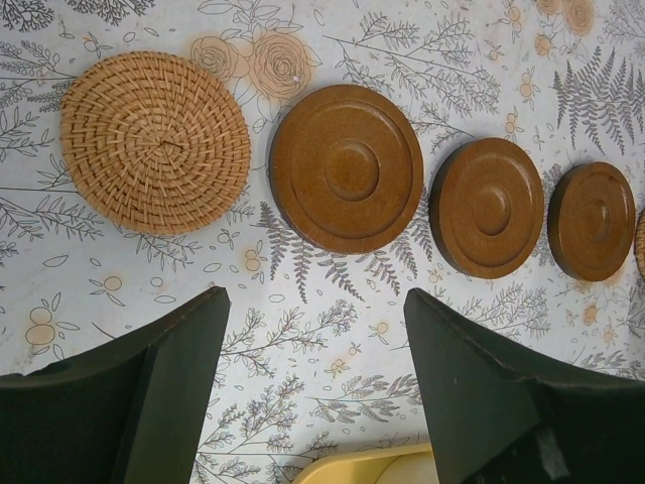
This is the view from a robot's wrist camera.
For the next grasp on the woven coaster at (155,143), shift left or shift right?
left
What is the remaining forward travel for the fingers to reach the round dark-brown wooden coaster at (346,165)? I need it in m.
0.125
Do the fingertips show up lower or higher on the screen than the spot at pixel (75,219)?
lower
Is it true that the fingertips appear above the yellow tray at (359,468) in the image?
yes
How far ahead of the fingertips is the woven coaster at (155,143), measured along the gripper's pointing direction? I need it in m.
0.097
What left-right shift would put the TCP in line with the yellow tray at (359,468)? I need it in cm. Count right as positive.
2.8
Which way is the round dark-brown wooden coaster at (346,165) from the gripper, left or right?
right
